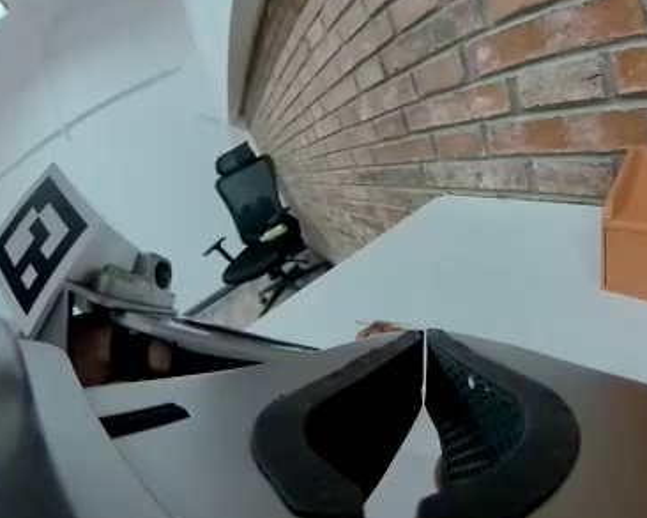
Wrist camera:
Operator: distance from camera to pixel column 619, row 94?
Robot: 11 centimeters.
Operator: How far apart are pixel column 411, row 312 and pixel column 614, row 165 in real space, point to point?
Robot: 27 centimeters.
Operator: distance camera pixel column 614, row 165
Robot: 16 centimeters.
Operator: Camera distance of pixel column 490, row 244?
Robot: 27 centimeters.
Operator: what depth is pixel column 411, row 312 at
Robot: 26 centimeters.
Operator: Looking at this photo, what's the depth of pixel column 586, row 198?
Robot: 21 centimeters.
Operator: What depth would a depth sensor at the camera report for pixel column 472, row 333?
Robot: 19 centimeters.
